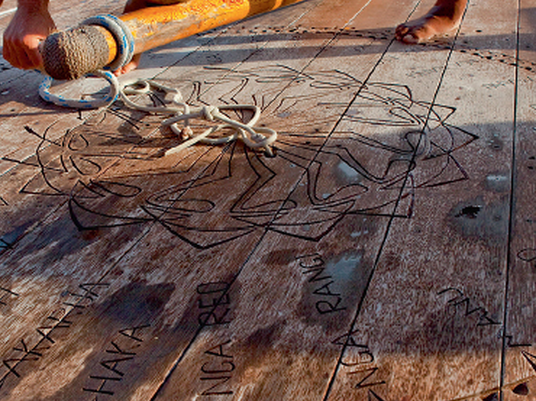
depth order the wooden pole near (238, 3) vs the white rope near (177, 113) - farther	the wooden pole
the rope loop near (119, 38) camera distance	1.8 m
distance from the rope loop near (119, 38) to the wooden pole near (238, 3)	0.6 m
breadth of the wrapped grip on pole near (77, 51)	0.1 m
